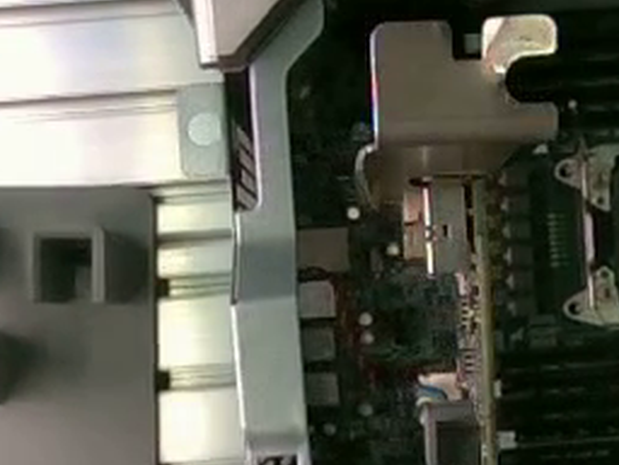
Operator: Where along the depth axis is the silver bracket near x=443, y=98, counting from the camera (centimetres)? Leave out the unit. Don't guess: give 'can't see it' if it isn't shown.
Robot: 13.9
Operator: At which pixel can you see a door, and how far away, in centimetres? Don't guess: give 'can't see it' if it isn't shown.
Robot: can't see it
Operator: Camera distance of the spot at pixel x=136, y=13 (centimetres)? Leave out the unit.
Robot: 42.2
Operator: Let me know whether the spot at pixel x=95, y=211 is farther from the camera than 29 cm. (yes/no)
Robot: yes
